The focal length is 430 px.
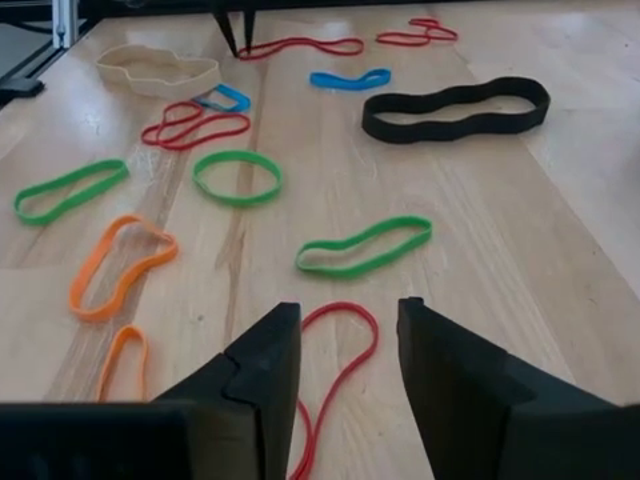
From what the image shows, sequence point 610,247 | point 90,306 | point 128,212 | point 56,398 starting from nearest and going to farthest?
1. point 56,398
2. point 90,306
3. point 610,247
4. point 128,212

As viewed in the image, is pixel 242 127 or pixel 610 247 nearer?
pixel 610 247

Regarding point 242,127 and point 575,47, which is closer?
point 242,127

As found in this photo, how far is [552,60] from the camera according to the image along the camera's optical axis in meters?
0.416

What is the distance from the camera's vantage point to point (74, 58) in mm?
454

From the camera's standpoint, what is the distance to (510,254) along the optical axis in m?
0.231

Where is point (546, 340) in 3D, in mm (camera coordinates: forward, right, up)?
(192, 99, -44)

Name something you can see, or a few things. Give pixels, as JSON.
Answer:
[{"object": "red band", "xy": [338, 348]}]

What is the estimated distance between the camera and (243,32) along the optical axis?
49.3cm

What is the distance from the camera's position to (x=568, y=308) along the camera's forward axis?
20.5 cm

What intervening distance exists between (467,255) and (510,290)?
0.092 ft

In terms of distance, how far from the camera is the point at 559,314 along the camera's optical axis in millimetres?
203

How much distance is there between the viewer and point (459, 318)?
0.660 ft

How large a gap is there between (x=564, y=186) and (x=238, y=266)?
206 millimetres

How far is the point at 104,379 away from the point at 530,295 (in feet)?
0.646

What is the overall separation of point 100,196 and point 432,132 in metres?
0.228

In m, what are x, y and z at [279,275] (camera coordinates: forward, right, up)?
(0.221, -0.021, -0.018)

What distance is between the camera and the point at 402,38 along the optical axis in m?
0.471
